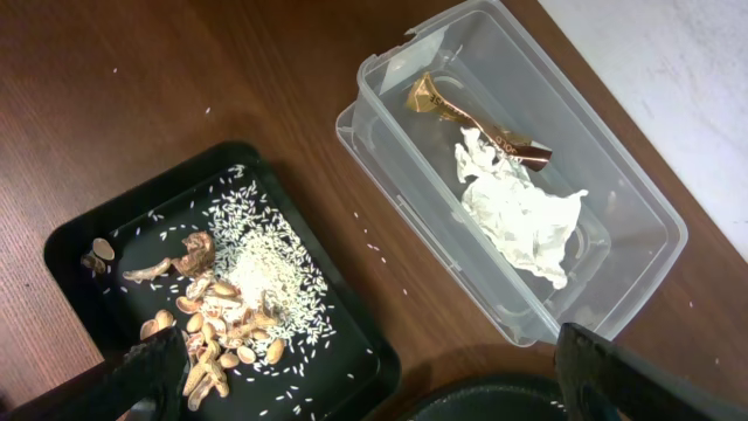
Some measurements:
Which way should I jog the tool to line it up with the shallow black rectangular tray at (70, 246), left or right? -> Left
How far does the hand need to go straight ahead to be even with the shallow black rectangular tray at (70, 246)? Answer in m. -> Around 0.20 m
